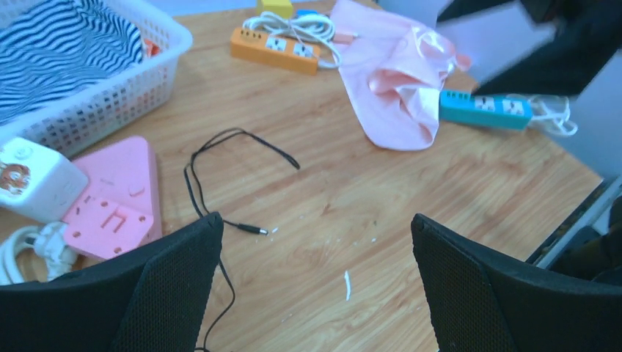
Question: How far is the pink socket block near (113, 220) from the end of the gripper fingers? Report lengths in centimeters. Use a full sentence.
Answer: The Euclidean distance from the gripper fingertips to the pink socket block near (113, 220) is 24 centimeters.

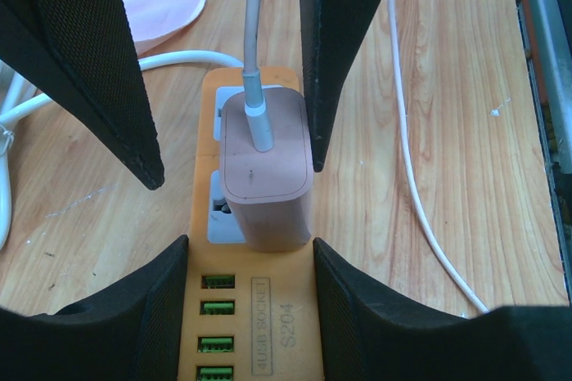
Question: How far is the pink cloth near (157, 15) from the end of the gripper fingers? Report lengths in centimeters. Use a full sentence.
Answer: The Euclidean distance from the gripper fingertips to the pink cloth near (157, 15) is 21 centimeters.

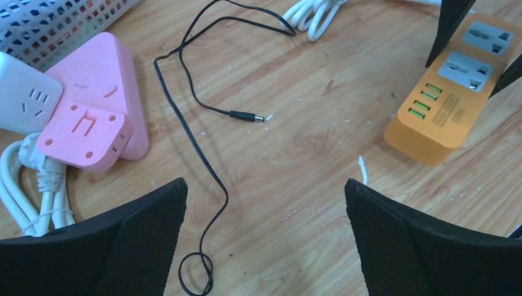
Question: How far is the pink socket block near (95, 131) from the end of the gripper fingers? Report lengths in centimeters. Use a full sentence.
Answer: The Euclidean distance from the gripper fingertips to the pink socket block near (95, 131) is 16 centimeters.

